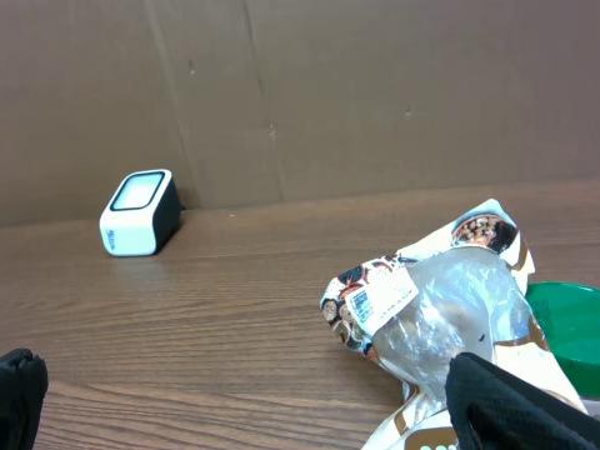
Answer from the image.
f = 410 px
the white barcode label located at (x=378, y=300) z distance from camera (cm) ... 28
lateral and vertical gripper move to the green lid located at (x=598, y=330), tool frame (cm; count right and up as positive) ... 18, -7
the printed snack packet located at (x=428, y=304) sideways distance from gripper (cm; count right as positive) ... 11
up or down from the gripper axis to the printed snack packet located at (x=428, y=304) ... down
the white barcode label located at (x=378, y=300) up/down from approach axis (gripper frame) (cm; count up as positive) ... -9
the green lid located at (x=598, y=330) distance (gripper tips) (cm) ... 21
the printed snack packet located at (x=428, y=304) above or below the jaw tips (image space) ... above
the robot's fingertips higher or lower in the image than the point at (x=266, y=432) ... higher
